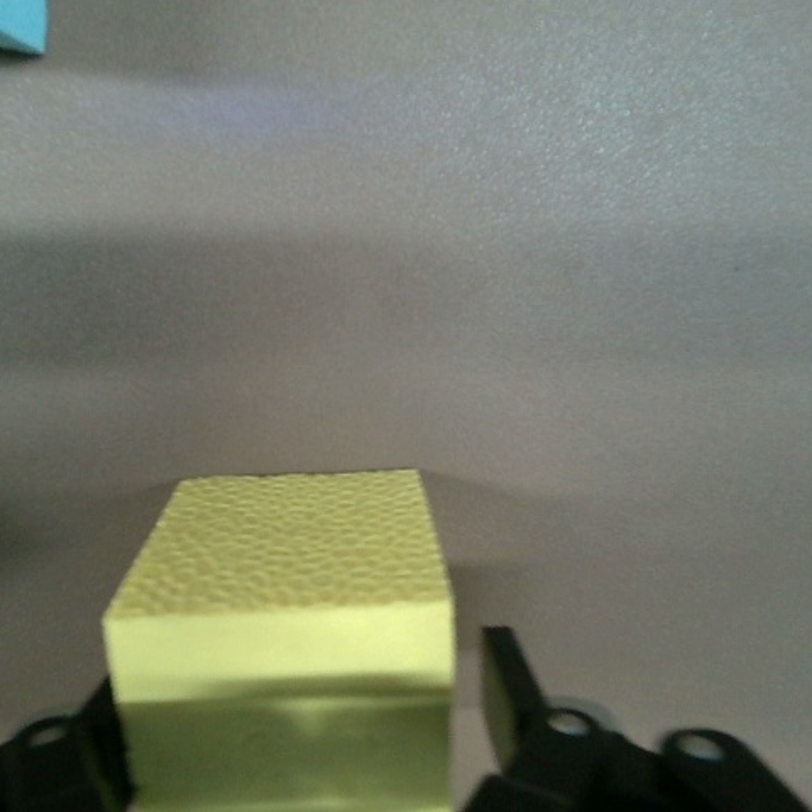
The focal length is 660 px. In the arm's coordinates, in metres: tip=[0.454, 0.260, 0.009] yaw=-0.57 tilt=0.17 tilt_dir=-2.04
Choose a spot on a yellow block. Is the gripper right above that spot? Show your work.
Yellow block: pixel (278, 675)
Spot straight below the gripper: (327, 647)
Gap right in the image ≈ -0.007 m
Gap up in the image ≈ 0.029 m (measured in the arm's xy plane; from this camera angle, the point appears below the landing spot)
Image right, in the arm's axes = (cos(yaw), sin(yaw)) = (cos(-0.57), sin(-0.57)) = (0.842, -0.540)
Image up, in the arm's axes = (-sin(yaw), cos(yaw)) = (0.540, 0.842)
Move = gap right × image right + gap up × image up = -0.007 × (0.842, -0.540) + 0.029 × (0.540, 0.842) = (0.010, 0.028) m
Target = tip + move = (0.454, 0.260) + (0.010, 0.028) = (0.464, 0.288) m
Length of the move = √(0.010² + 0.028²) = 0.030 m
Lined up (within 0.02 m)? 0.030 ≥ 0.02, so no
